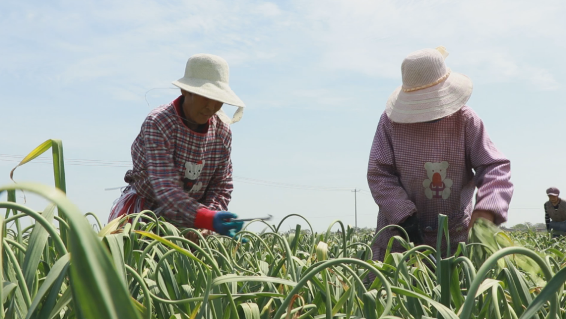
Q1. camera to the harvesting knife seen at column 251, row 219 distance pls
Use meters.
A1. 3.21 metres

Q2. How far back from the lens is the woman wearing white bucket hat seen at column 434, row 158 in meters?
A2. 3.52 metres

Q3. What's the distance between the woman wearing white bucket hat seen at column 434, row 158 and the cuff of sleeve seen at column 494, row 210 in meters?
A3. 0.36 metres

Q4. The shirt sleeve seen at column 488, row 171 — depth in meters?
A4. 3.45 metres

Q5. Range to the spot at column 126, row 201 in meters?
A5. 3.64 metres

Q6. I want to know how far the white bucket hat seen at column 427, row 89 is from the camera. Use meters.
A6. 3.52 metres

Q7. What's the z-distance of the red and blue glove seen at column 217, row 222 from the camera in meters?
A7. 3.31 metres

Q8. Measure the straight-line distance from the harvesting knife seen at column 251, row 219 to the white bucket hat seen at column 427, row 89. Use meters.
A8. 0.98 metres

